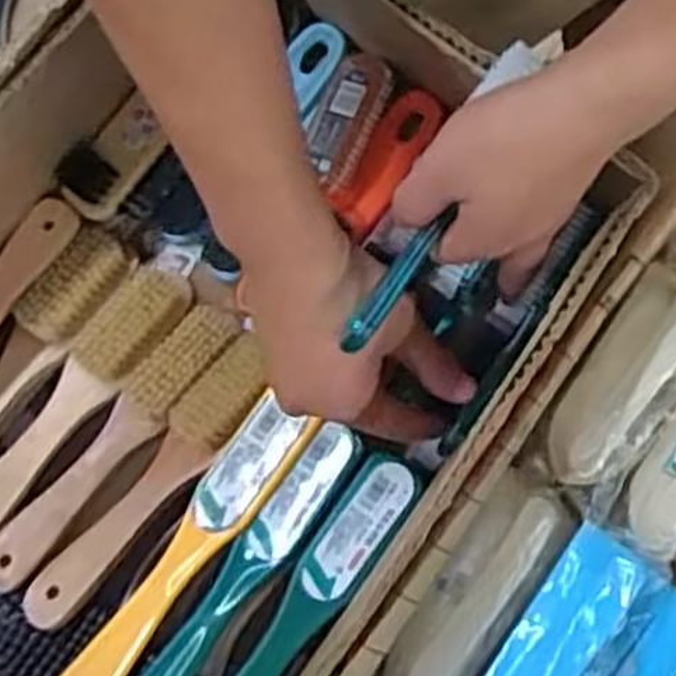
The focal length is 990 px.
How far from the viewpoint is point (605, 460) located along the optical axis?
0.551m

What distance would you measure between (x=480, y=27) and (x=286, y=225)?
0.244 meters

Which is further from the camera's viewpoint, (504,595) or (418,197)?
(504,595)

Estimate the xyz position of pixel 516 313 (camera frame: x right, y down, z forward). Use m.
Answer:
(0.103, -0.014, 0.564)

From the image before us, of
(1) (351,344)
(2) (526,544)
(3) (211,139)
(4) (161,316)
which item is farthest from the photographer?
(4) (161,316)

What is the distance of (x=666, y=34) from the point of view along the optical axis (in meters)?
0.356

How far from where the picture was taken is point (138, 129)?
23.90 inches

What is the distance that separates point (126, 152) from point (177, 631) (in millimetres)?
276

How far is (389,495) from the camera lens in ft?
1.908

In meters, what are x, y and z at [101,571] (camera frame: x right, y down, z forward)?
(-0.127, 0.125, 0.596)

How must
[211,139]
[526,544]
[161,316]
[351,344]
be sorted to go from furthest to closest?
[161,316]
[526,544]
[351,344]
[211,139]

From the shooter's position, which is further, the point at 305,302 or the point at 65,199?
the point at 65,199

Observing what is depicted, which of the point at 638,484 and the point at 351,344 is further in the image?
the point at 638,484

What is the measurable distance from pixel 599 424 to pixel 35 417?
328 millimetres

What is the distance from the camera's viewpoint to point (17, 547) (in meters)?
0.605

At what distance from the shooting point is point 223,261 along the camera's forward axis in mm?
608

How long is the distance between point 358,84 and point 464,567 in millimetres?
288

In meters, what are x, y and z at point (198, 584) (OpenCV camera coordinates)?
(-0.075, 0.134, 0.593)

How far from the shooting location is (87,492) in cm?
61.5

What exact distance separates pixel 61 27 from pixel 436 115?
22.9cm

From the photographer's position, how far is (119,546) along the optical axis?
0.601 m

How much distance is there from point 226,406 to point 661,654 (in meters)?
0.279

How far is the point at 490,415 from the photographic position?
46.3 centimetres
